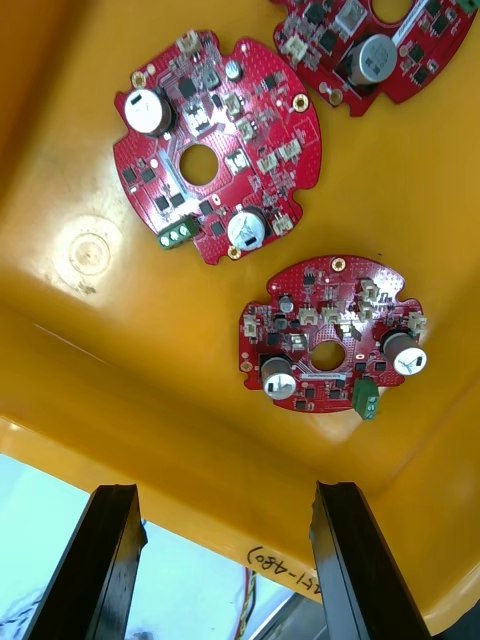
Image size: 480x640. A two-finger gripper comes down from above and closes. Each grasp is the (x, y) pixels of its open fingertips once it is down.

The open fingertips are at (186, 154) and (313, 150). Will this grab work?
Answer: No

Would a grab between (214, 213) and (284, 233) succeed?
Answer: Yes

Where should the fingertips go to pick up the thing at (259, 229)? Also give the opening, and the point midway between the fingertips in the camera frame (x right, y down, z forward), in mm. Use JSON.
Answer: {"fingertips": [[208, 210], [287, 240]], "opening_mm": 38, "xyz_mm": [8, -38, 179]}

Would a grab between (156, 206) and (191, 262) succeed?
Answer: Yes

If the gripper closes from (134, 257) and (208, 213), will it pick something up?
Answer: No

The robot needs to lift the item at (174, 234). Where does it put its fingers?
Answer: [[159, 205], [191, 261]]

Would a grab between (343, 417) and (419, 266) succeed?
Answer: Yes

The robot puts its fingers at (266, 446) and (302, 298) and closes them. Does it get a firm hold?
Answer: No

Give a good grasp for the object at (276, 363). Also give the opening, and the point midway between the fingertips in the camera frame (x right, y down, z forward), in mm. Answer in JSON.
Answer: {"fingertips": [[302, 394], [356, 236]], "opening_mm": 87, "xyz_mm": [50, 5, 200]}

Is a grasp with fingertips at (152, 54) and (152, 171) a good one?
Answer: Yes

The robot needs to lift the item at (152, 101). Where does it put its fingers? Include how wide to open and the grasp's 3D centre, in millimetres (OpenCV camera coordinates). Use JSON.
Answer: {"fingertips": [[146, 161], [160, 64]], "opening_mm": 38, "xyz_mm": [-33, -83, 166]}

